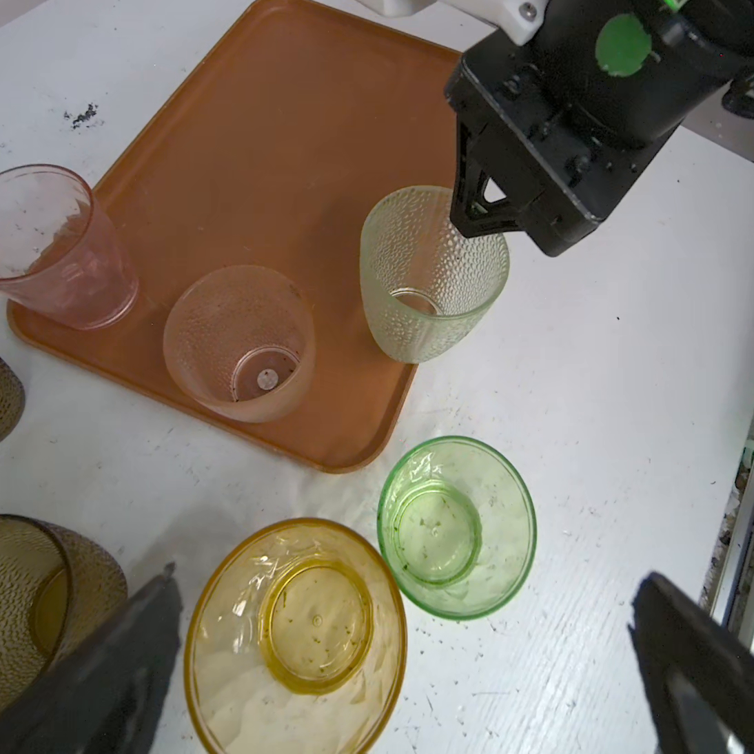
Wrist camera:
the pale green dimpled tumbler at (x=431, y=271) L-R distance from jaws	right: 1.9 cm
forward reach from the fingertips to the pale green dimpled tumbler at (x=431, y=271)	20.3 cm
sideways offset of the tray at (x=261, y=106) from fingertips	left: 12.1 cm
remaining stroke from the gripper tips to the tray at (x=261, y=106)	38.5 cm
